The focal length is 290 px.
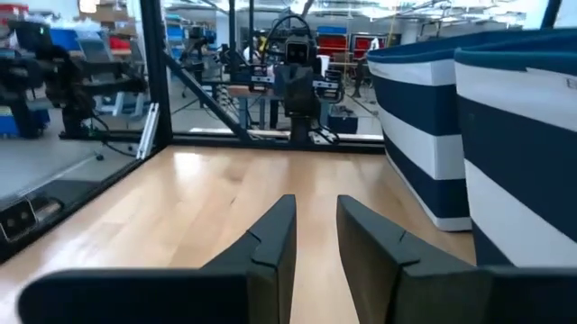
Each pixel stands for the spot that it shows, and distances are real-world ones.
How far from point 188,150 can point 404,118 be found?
534mm

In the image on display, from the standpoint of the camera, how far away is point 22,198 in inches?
15.21

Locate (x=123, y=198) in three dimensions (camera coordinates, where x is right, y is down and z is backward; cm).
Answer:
(-28.5, 6.1, -50.0)

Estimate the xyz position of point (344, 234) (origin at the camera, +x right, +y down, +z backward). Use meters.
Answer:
(0.018, 0.023, -0.093)

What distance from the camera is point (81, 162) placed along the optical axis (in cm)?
66.0

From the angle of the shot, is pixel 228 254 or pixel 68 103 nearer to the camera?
pixel 228 254

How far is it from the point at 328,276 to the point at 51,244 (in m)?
0.360

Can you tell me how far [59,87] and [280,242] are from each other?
974 millimetres

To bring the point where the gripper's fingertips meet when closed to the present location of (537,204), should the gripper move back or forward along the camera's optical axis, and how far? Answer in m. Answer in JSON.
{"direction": "forward", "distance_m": 0.080}

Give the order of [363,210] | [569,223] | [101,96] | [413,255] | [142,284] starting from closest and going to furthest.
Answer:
[142,284], [413,255], [363,210], [569,223], [101,96]

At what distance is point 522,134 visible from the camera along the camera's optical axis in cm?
18.6

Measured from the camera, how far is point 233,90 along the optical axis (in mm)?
2293

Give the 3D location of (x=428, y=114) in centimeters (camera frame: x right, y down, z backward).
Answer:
(18.2, -6.3, -37.6)

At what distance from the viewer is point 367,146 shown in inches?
31.02

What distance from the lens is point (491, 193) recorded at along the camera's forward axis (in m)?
0.249

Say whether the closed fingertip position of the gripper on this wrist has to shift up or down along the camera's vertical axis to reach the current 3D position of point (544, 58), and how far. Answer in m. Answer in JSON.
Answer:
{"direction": "up", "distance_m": 0.073}

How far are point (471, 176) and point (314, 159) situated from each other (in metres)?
0.465

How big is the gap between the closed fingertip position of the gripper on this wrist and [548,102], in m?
0.148

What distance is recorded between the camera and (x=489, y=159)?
0.787 feet

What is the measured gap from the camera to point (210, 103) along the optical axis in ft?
2.599

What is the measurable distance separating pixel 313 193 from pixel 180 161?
33.3cm

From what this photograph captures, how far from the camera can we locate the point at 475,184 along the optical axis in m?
0.278

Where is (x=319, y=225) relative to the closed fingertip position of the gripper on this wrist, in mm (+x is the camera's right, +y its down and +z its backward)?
(37, 77, -336)

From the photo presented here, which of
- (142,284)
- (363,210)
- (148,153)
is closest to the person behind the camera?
(142,284)

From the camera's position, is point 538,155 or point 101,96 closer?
point 538,155

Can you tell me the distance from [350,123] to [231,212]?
7.784ft

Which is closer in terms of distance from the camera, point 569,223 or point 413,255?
point 413,255
